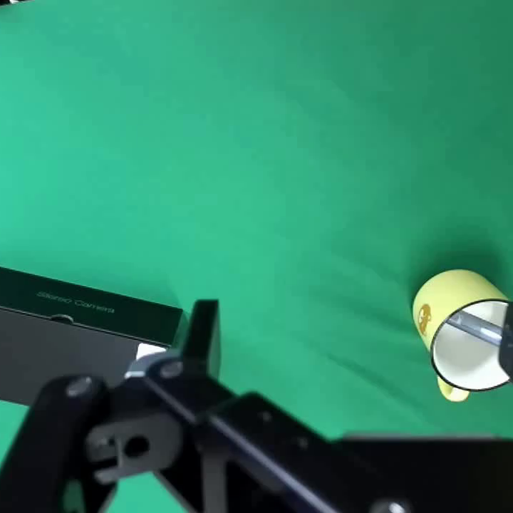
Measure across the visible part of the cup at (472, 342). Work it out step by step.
True span ≈ 11.6 cm
Opposite edges: (445, 271), (490, 388)
Span in the image = sqrt((490 - 445)^2 + (388 - 271)^2) = 125 px
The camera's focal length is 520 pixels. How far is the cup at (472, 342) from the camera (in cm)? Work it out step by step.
Depth = focal length * true span / span in the image = 520 * 11.6 / 125 = 48.3 cm
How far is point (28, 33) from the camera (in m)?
0.453
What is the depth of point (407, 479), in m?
0.082
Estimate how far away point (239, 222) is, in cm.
51.2
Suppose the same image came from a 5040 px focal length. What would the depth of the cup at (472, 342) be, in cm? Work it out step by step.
Depth = focal length * true span / span in the image = 5040 * 11.6 / 125 = 467.7 cm
